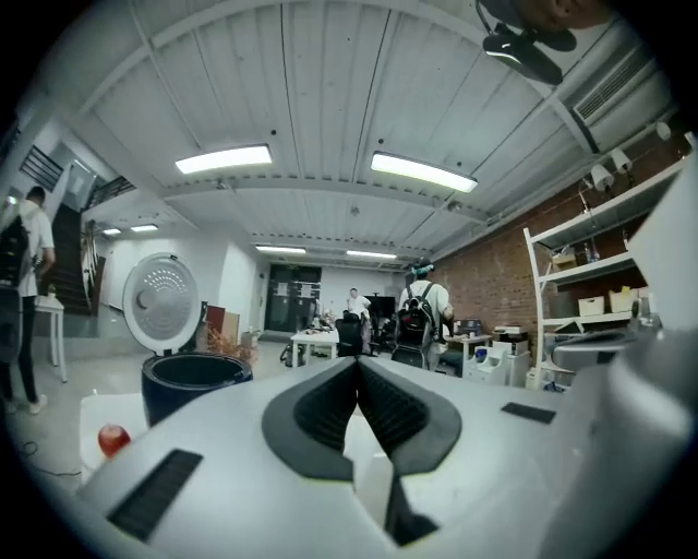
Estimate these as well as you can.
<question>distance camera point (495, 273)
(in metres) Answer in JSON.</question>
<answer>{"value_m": 2.26}</answer>
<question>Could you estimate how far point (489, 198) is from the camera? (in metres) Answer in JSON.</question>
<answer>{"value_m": 2.03}</answer>
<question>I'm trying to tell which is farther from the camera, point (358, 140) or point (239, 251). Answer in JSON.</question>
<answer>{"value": "point (239, 251)"}</answer>
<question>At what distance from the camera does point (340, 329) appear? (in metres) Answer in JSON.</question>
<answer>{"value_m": 2.60}</answer>
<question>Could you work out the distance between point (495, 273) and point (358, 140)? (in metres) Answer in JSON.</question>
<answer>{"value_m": 2.85}</answer>
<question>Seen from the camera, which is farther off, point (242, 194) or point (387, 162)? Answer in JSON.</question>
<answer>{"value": "point (242, 194)"}</answer>
